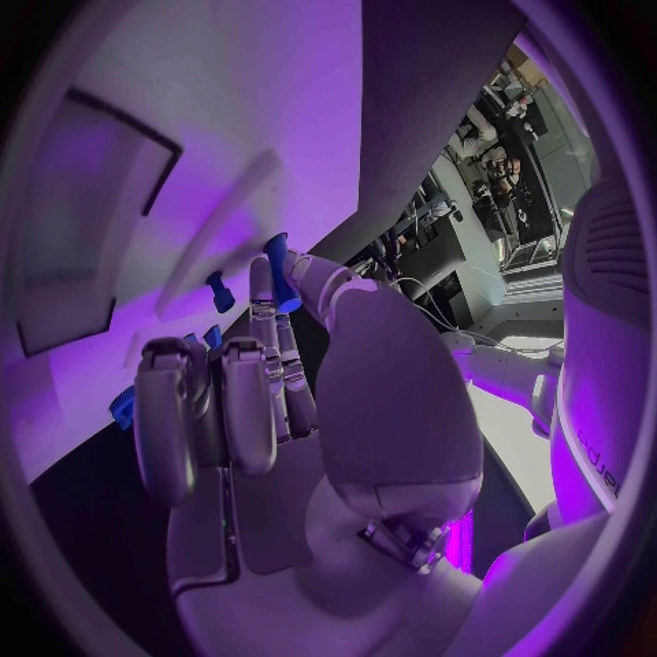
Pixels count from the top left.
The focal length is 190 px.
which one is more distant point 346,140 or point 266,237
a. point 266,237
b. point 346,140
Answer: a
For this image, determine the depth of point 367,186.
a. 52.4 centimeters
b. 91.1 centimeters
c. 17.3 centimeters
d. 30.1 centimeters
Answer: c
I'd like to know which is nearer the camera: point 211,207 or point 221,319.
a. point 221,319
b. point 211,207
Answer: b
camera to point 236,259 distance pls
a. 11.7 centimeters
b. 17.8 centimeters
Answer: a
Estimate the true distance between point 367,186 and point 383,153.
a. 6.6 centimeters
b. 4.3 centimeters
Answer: b
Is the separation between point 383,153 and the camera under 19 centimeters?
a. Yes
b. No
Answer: a
